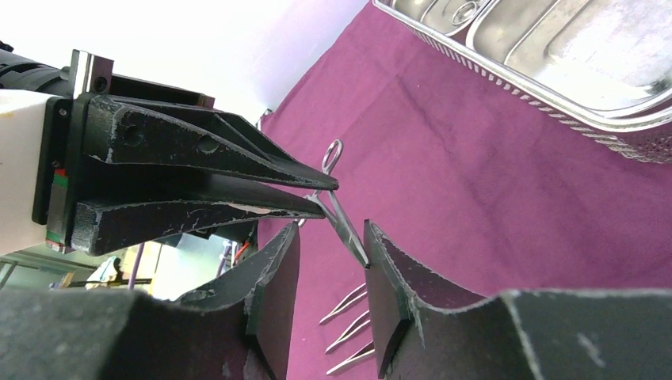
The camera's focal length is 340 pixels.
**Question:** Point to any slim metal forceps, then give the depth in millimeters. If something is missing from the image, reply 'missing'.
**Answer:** (341, 220), 175 mm

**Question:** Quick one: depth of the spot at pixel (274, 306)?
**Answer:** 89 mm

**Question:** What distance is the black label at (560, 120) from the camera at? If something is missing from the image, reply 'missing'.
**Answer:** missing

